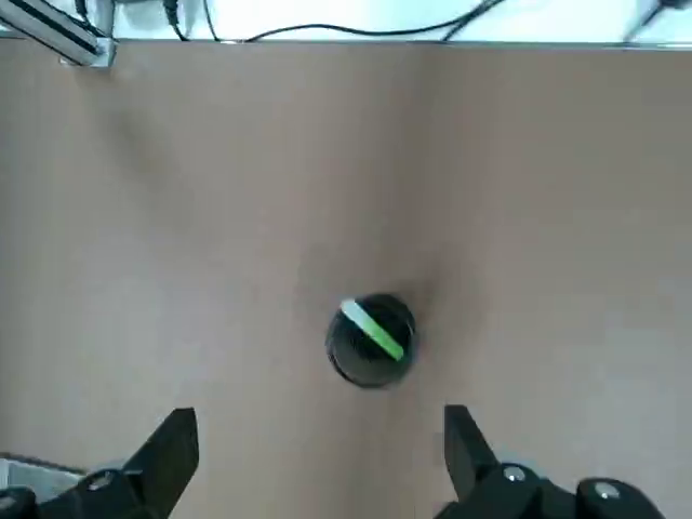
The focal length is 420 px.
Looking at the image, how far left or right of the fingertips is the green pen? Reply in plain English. To line the gripper up with the green pen, it needs to move 3.4 cm to the right.
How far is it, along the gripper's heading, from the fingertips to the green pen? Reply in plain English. The approach-axis offset between the TCP and the green pen is 26.7 cm.
